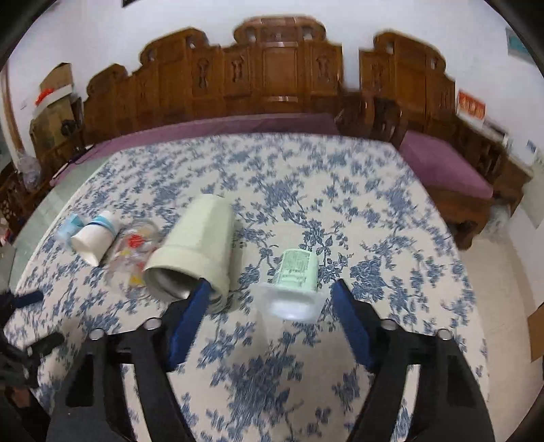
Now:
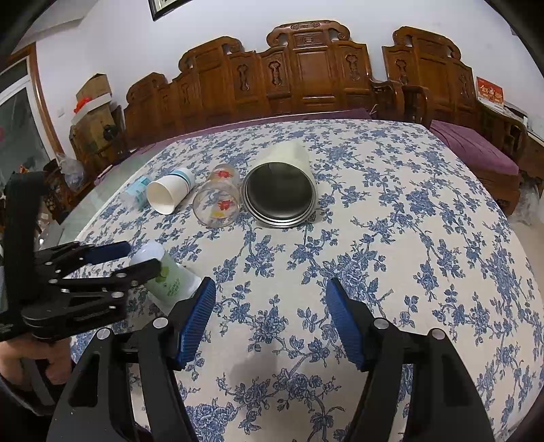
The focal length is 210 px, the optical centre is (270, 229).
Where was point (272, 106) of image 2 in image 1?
[229, 106]
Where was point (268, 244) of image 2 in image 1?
hidden
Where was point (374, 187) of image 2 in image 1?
[313, 254]
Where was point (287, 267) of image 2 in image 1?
[196, 365]
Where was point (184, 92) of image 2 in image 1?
[142, 87]
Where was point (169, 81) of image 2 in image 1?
[129, 73]
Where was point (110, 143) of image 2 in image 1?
[66, 141]
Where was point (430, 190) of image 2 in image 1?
[384, 258]
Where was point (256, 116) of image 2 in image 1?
[211, 116]
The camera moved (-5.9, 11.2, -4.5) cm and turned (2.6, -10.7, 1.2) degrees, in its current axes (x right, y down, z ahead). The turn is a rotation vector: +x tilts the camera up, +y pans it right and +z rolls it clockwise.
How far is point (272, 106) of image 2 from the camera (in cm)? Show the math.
In image 1: (229, 106)
Lens distortion: too large to triangulate
Estimated depth: about 117.5 cm
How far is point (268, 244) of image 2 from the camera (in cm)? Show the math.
In image 1: hidden, so can't triangulate
Estimated depth: about 25.6 cm
